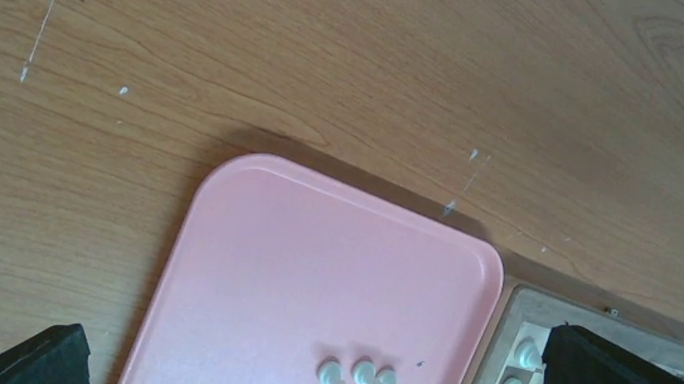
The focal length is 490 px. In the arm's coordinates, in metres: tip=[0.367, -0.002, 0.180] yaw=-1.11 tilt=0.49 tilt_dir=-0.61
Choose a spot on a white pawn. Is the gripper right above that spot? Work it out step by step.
White pawn: at (330, 372)
Going straight down, the gripper lands at: (173, 185)
Offset right in the picture ≈ 0.084 m
Offset up in the picture ≈ -0.122 m
Picture right, in the arm's axes = (cos(yaw), sin(yaw)) = (cos(-1.11), sin(-1.11)) = (0.445, -0.896)
Picture up, in the arm's axes = (-sin(yaw), cos(yaw)) = (0.896, 0.445)
Move = offset right × picture right + offset up × picture up = 0.084 × (0.445, -0.896) + (-0.122) × (0.896, 0.445) = (-0.072, -0.130) m
Goal = tip + move = (0.367, -0.002) + (-0.072, -0.130) = (0.295, -0.132) m
Length of the move = √((-0.072)² + (-0.130)²) = 0.149 m
Lined up (within 0.02 m)? 0.149 ≥ 0.02, so no
